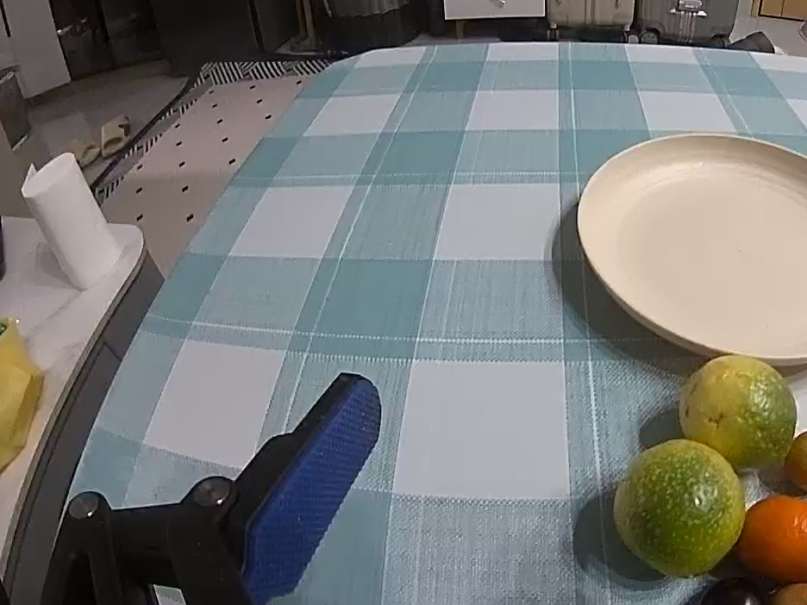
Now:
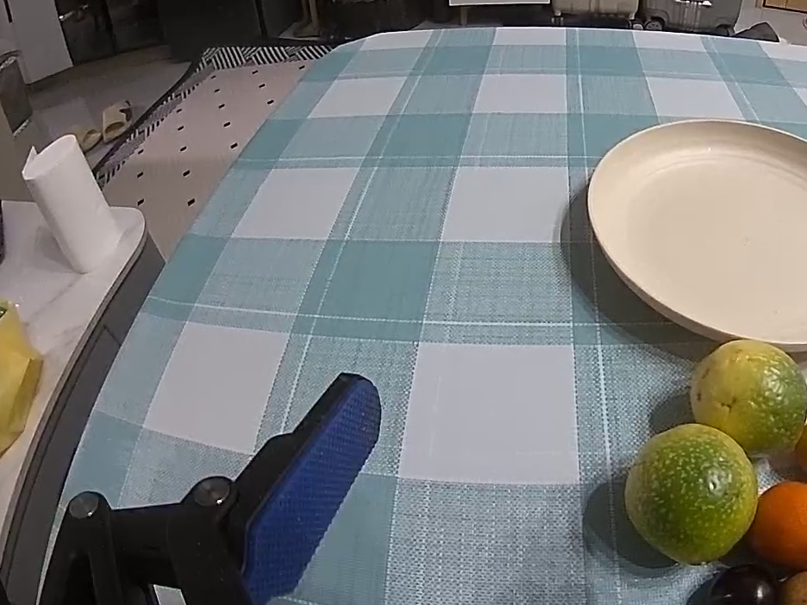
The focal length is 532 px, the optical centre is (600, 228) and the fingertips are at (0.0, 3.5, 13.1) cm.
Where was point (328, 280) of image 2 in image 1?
[323, 298]
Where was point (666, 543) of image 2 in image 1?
[654, 557]
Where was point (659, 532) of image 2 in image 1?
[647, 546]
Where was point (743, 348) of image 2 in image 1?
[730, 364]
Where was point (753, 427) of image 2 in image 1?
[740, 443]
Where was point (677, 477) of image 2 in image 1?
[663, 492]
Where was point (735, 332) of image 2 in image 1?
[723, 347]
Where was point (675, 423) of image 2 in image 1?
[664, 439]
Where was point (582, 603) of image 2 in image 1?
out of view
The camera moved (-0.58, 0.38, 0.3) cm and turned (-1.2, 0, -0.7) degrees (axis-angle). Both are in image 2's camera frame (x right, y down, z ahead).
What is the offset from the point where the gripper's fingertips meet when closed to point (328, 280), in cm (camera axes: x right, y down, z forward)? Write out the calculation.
In image 1: (323, 298)
Lens distortion: too large to triangulate
Depth ≈ 30.5 cm
Right of the camera ≈ -17.3 cm
Down from the camera ≈ 3.3 cm
From the fingertips = (right, down, depth) - fingertips = (-17.3, 3.3, 30.5) - (0.0, 3.5, 13.1) = (-17.3, -0.2, 17.4) cm
Between the fingers? no
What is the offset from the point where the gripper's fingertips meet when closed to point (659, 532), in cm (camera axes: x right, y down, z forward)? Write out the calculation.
In image 1: (647, 546)
Lens distortion: too large to triangulate
Depth ≈ 17.9 cm
Right of the camera ≈ 2.2 cm
Down from the camera ≈ 11.7 cm
From the fingertips = (right, down, depth) - fingertips = (2.2, 11.7, 17.9) - (0.0, 3.5, 13.1) = (2.2, 8.2, 4.8) cm
Between the fingers? no
